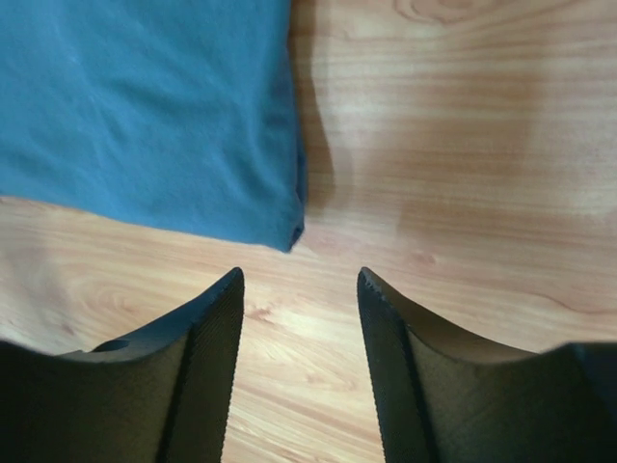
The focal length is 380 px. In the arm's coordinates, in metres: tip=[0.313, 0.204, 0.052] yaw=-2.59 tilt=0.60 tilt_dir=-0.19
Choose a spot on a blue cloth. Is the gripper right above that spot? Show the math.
Blue cloth: pixel (148, 115)
Spot straight below the gripper: (337, 240)
Gap right in the picture ≈ -0.087 m
Gap up in the picture ≈ 0.056 m
Picture right, in the arm's axes = (cos(yaw), sin(yaw)) = (cos(-2.59), sin(-2.59)) = (-0.852, -0.524)
Picture up, in the arm's axes = (-sin(yaw), cos(yaw)) = (0.524, -0.852)
Move = gap right × picture right + gap up × picture up = -0.087 × (-0.852, -0.524) + 0.056 × (0.524, -0.852) = (0.103, -0.002) m
Goal = tip + move = (0.313, 0.204) + (0.103, -0.002) = (0.416, 0.202) m
Length of the move = √(0.103² + (-0.002)²) = 0.103 m
Lined up (within 0.02 m)? 0.103 ≥ 0.02, so no
